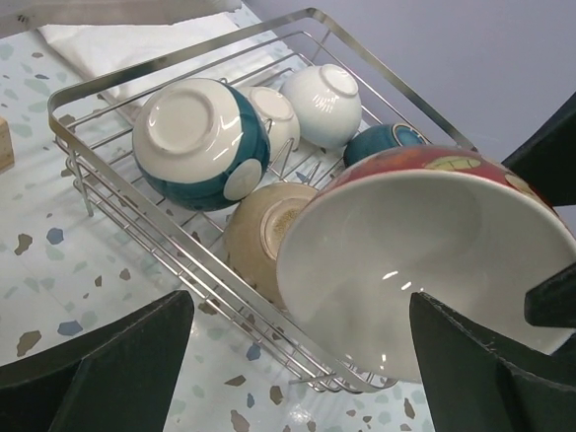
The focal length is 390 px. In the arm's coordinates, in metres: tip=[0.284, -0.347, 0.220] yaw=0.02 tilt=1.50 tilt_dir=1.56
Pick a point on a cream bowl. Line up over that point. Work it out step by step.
Cream bowl: at (200, 142)
Going straight down, the gripper lands at: (190, 416)
Error right in the picture ≈ -0.050 m (as if seen from straight overhead; perspective puts the point's pixel right of the landing spot)
Error up in the picture ≈ 0.165 m
Picture right, in the arm's axes = (cos(yaw), sin(yaw)) = (cos(0.02), sin(0.02)) = (1.000, 0.020)
Picture up, in the arm's axes = (-sin(yaw), cos(yaw)) = (-0.020, 1.000)
Move = error right * picture right + error up * picture up = -0.050 * (1.000, 0.020) + 0.165 * (-0.020, 1.000) = (-0.053, 0.164) m
New position = tip + move = (0.284, -0.347) + (-0.053, 0.164) = (0.231, -0.183) m
Distance to move = sqrt((-0.053)^2 + 0.164^2) = 0.172 m
Lined up before the move (within 0.02 m)? 0.172 >= 0.02, so no
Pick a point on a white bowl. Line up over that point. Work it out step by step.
White bowl: at (323, 93)
Going straight down, the gripper lands at: (190, 416)
Error right in the picture ≈ 0.069 m
Error up in the picture ≈ 0.356 m
Picture right, in the arm's axes = (cos(yaw), sin(yaw)) = (cos(0.02), sin(0.02)) = (1.000, 0.020)
Picture up, in the arm's axes = (-sin(yaw), cos(yaw)) = (-0.020, 1.000)
Move = error right * picture right + error up * picture up = 0.069 * (1.000, 0.020) + 0.356 * (-0.020, 1.000) = (0.062, 0.357) m
New position = tip + move = (0.284, -0.347) + (0.062, 0.357) = (0.346, 0.010) m
Distance to move = sqrt(0.062^2 + 0.357^2) = 0.362 m
Lined up before the move (within 0.02 m)? 0.362 >= 0.02, so no
